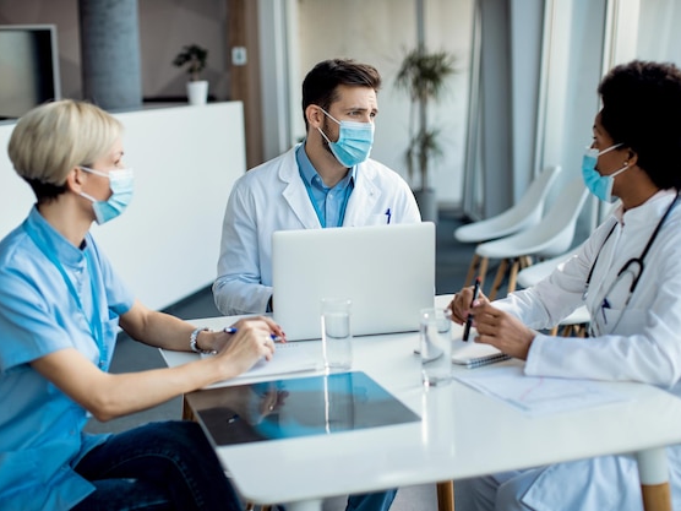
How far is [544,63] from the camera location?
6840mm

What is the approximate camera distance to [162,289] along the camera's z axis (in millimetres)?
5616

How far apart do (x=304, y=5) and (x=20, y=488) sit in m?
7.88

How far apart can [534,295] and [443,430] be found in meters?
0.87

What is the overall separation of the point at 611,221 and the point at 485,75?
18.5 feet

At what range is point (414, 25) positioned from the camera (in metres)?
8.97

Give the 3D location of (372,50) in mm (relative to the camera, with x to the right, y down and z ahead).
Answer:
(321, -2023, 9066)

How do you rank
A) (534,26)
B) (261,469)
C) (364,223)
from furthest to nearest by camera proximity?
1. (534,26)
2. (364,223)
3. (261,469)

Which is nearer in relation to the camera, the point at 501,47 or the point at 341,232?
the point at 341,232

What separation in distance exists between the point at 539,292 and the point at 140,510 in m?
1.19

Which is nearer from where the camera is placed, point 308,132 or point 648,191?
point 648,191

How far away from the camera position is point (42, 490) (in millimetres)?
1843

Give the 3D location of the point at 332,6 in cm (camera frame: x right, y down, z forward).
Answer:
(-8, -246, 907)

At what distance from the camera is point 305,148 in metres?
3.08

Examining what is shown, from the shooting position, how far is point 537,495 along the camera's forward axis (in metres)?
1.93

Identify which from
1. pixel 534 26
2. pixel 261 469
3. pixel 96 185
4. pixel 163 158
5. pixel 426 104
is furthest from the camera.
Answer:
pixel 426 104

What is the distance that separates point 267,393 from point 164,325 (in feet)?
1.62

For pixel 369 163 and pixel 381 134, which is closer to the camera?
pixel 369 163

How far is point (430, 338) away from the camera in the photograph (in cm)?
195

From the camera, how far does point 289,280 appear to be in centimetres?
221

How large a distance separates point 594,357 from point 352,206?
4.10 feet

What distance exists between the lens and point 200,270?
616cm

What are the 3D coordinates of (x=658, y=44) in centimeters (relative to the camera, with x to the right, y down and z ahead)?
(156, -103, 446)
